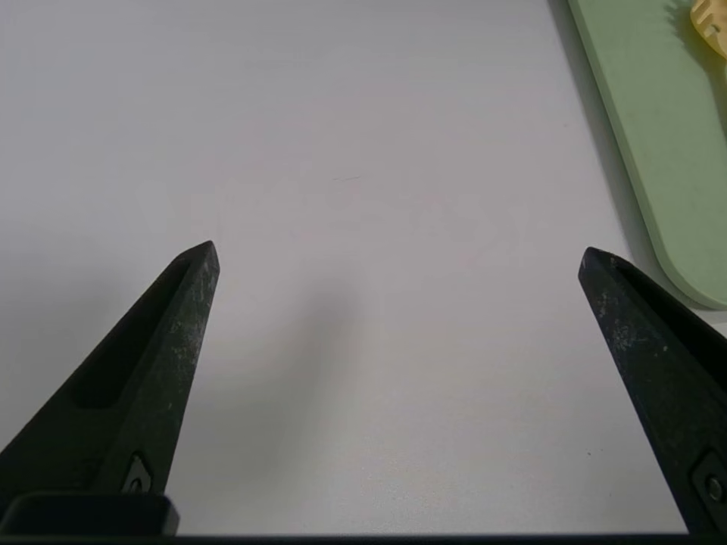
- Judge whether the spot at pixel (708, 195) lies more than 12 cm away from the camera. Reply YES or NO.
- YES
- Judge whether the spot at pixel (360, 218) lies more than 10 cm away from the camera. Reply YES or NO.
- YES
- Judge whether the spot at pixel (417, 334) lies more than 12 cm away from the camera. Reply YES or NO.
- YES
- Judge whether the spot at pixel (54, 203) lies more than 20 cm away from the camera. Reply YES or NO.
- YES
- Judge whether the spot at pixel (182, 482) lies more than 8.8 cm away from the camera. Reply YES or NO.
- YES
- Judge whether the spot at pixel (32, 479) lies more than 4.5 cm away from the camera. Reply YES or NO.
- YES
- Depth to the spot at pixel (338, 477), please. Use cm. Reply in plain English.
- Close to 20.5 cm.
